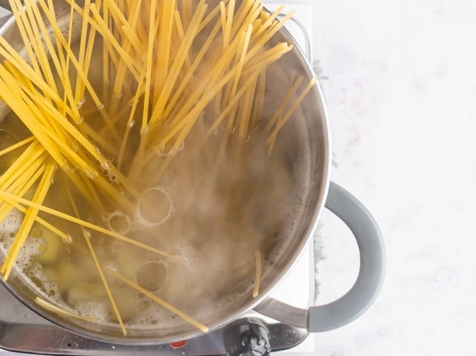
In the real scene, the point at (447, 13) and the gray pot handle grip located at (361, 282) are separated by twenty-seven centimetres, point to point.
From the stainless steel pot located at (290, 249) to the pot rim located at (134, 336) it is eleven centimetres.
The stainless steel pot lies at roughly eighty centimetres from the camera.
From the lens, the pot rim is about eighty centimetres away.
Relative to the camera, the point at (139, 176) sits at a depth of eighty-four centimetres.
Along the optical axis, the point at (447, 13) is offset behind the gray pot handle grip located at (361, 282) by seventeen centimetres.
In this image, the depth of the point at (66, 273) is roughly eighty-three centimetres.
